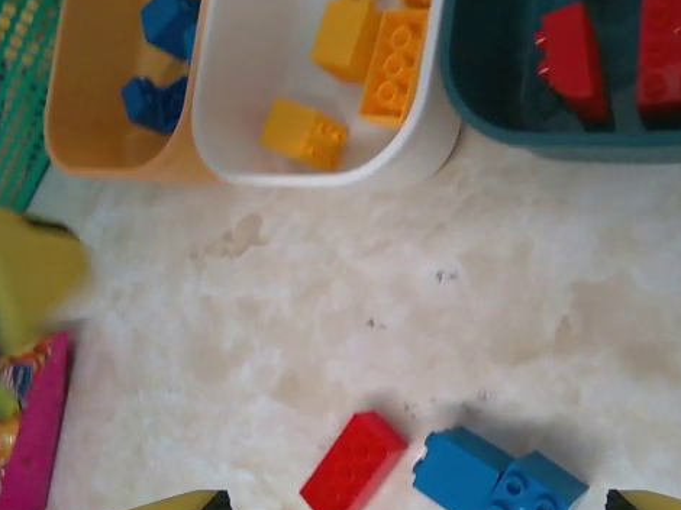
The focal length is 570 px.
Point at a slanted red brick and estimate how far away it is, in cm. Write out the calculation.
Position in the image: (352, 468)
Opposite edges: (326, 452), (377, 488)
Apparent size = √((377 - 326)² + (488 - 452)²) = 62 px
Physical size ≈ 3.5 cm
Depth = focal length × physical size / apparent size = 570 × 3.5 / 62 = 32.2 cm
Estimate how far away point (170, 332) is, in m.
0.434
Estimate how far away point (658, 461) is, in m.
0.264
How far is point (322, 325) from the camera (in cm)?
36.4
